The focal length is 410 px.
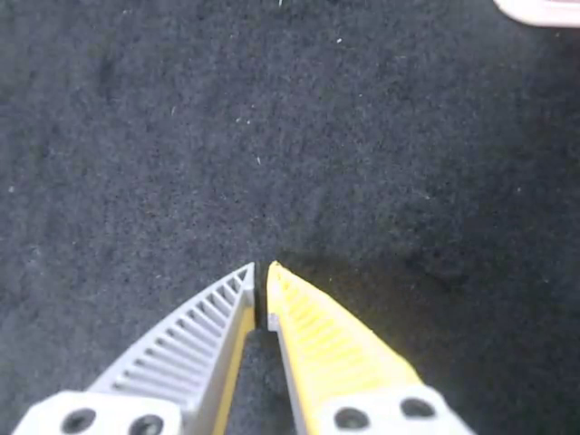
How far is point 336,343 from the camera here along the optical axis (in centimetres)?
9.2

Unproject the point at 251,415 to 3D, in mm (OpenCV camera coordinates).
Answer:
(-9, 65, 131)

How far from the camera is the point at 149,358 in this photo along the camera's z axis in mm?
88

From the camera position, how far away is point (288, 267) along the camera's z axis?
0.433 feet

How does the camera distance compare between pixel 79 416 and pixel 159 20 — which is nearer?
pixel 79 416

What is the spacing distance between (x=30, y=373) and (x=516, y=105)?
180 mm

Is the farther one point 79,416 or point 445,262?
point 445,262

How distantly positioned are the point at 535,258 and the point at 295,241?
0.243 feet

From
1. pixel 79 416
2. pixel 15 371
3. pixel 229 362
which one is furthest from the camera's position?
pixel 15 371

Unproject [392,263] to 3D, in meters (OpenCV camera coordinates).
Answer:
(0.036, 0.016, 0.131)

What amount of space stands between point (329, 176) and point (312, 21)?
2.04 inches

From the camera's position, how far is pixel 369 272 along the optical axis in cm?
13.1

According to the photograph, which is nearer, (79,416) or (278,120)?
(79,416)

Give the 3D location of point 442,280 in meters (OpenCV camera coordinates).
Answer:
(0.051, 0.022, 0.129)

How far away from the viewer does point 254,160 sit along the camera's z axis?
135 millimetres

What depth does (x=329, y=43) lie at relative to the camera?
136mm

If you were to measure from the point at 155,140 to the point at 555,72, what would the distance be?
13.1cm

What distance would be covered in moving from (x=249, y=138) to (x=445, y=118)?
0.063 metres

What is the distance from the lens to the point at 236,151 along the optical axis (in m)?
0.136

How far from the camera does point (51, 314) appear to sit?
137 mm

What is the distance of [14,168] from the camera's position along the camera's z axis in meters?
0.140

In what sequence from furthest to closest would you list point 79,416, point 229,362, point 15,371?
1. point 15,371
2. point 229,362
3. point 79,416
